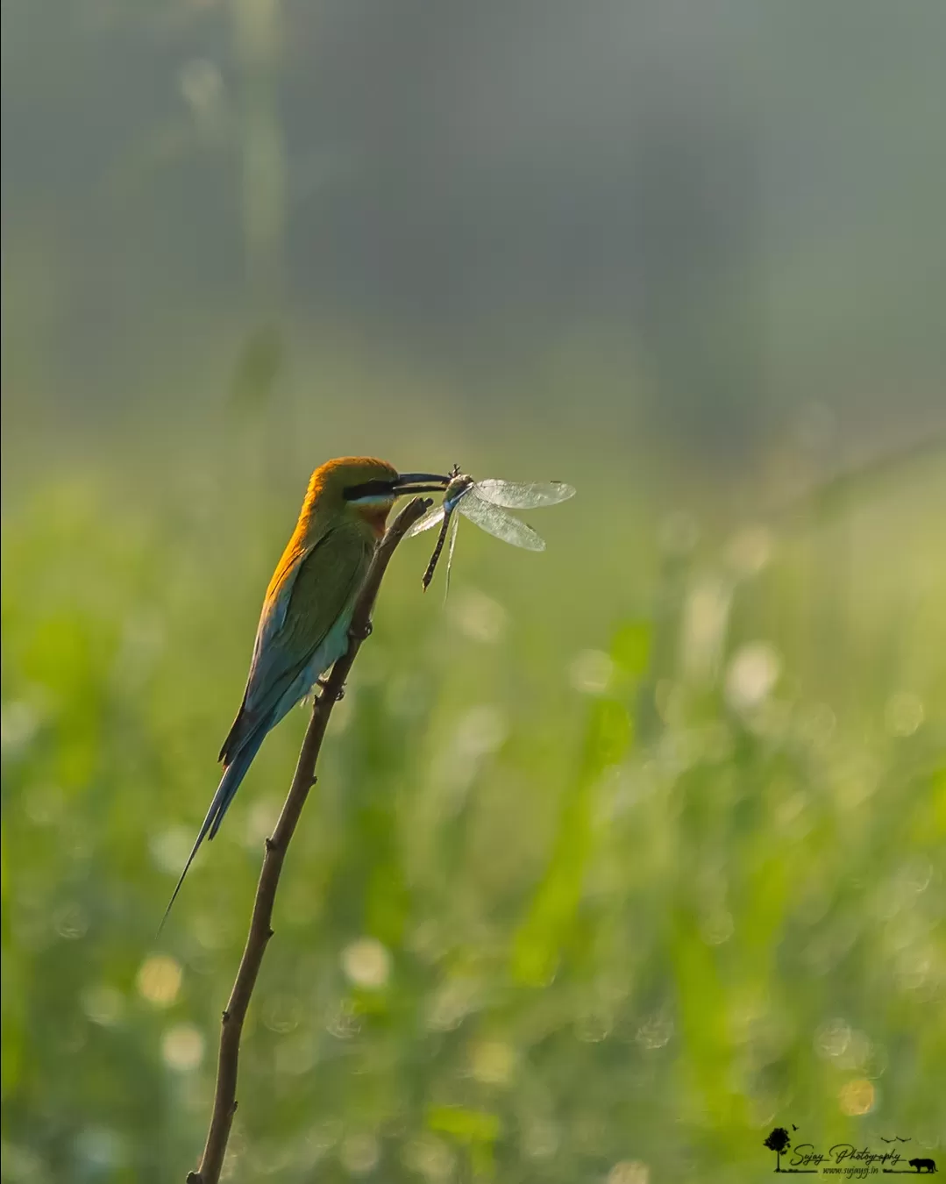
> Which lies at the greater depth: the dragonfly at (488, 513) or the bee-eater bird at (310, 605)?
The bee-eater bird, by depth.
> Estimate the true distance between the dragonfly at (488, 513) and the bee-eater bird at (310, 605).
The distance is about 19.9 cm.
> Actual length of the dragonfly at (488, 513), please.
7.3 cm or so.
